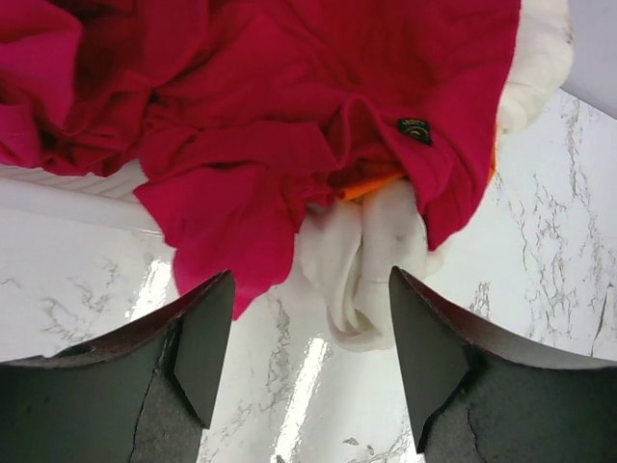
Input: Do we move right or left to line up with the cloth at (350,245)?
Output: right
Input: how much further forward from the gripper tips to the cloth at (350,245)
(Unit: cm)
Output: 4 centimeters
